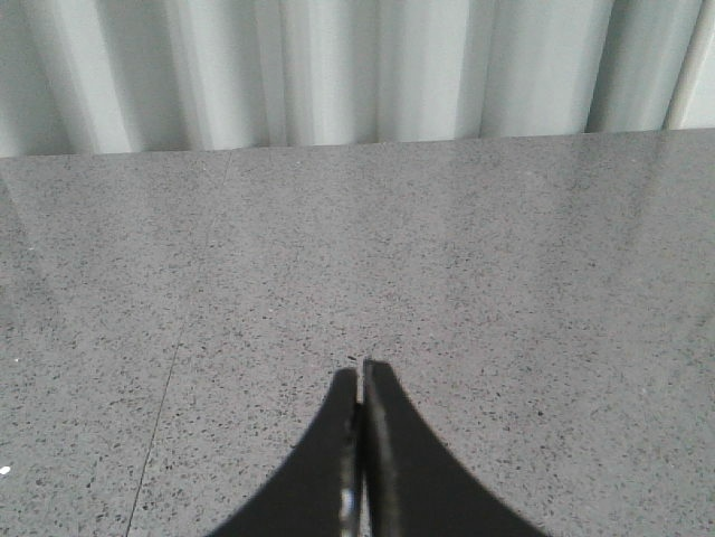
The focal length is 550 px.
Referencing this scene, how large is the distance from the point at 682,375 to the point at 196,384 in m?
0.325

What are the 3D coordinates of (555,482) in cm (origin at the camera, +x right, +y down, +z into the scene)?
(11.2, 12.6, 30.8)

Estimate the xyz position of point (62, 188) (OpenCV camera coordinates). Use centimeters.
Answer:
(-31.0, -7.1, 58.9)

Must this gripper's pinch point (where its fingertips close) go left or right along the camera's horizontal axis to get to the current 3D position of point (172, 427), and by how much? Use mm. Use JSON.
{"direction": "left", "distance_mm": 114}

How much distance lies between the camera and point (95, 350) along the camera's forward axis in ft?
1.290

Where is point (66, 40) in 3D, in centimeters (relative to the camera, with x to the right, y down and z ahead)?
(-31.2, -23.3, 60.2)

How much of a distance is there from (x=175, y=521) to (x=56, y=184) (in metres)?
0.436

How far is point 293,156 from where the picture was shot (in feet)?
2.135

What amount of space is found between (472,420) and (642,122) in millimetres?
535

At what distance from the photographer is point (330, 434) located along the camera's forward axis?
0.085m

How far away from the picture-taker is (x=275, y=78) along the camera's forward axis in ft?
2.127

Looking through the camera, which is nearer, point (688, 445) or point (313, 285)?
point (688, 445)

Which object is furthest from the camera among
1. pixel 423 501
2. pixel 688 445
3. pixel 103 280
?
pixel 103 280

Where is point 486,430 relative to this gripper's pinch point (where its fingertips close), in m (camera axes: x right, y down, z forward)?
(0.078, 0.074, 0.220)

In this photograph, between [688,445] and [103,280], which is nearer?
[688,445]

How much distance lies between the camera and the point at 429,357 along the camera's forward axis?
0.385 meters

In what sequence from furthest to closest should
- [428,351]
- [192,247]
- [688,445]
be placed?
[192,247] → [428,351] → [688,445]

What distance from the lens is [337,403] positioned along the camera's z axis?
0.312ft

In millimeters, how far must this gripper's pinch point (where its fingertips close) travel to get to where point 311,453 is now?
38

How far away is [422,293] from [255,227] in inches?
7.06

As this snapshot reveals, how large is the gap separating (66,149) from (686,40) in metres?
0.758

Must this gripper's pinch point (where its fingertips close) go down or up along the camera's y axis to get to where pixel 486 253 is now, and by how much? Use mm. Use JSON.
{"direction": "up", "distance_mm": 34}

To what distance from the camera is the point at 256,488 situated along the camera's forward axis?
0.306 m

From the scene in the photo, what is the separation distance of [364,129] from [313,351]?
0.373 m

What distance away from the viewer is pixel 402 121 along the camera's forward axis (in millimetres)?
685

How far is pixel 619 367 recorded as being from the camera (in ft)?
1.240

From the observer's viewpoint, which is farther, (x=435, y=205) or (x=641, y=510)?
(x=435, y=205)
